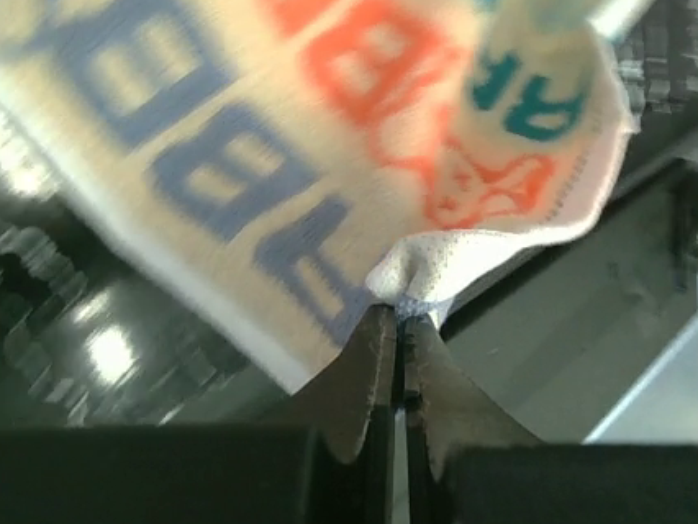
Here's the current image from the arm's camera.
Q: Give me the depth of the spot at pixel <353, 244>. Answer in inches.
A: Around 8.7 in.
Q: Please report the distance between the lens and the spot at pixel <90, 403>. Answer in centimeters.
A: Around 18.4 cm.
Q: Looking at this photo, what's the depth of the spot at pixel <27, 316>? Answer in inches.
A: Around 6.7 in.
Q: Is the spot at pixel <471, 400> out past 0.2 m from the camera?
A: No.
